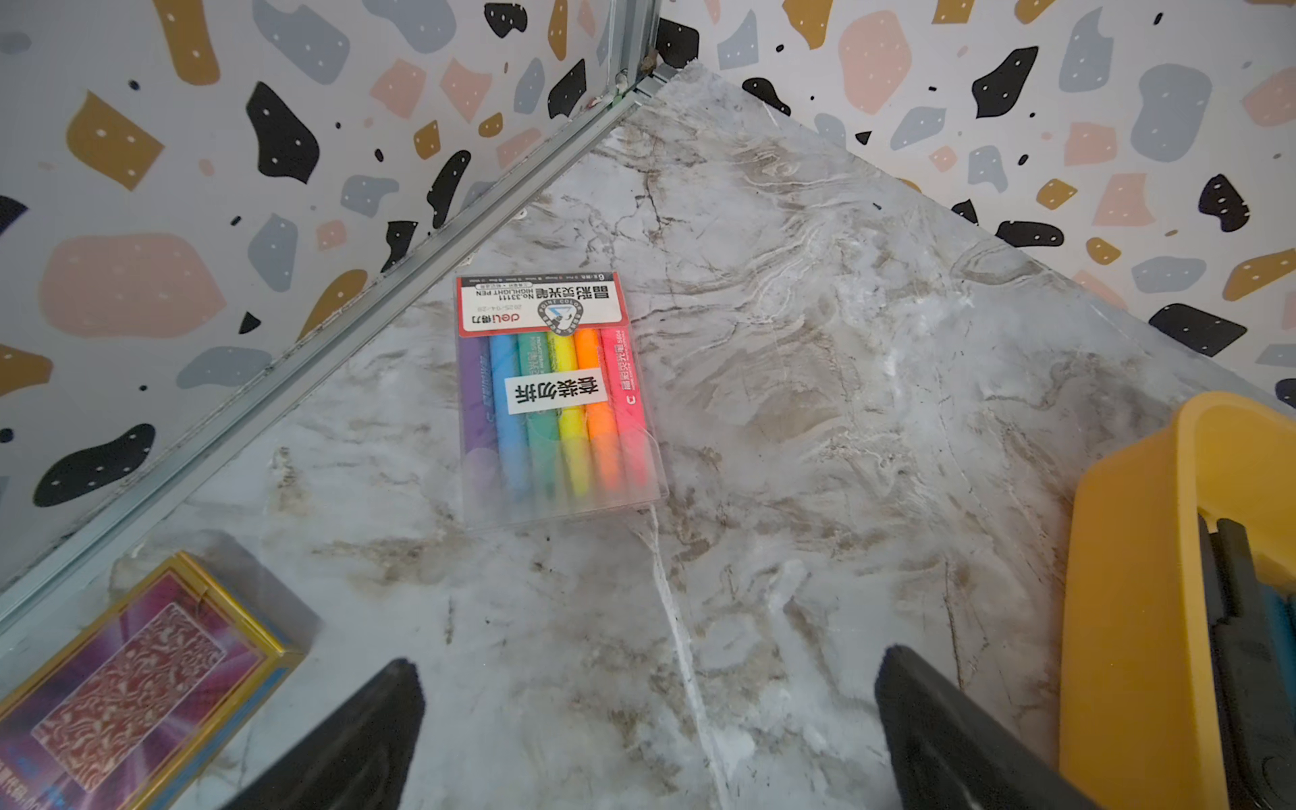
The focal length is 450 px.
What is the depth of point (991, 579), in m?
0.245
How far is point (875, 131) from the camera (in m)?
0.378
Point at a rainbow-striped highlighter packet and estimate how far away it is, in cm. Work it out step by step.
Position in the image: (560, 445)
Endpoints: (554, 274), (566, 515)
Size in pixels = sqrt((566 - 554)**2 + (515 - 274)**2) = 241 px
Real size ~ 12.9 cm
Depth = focal length * real size / size in pixels = 450 * 12.9 / 241 = 24.1 cm
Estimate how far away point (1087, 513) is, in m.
0.248
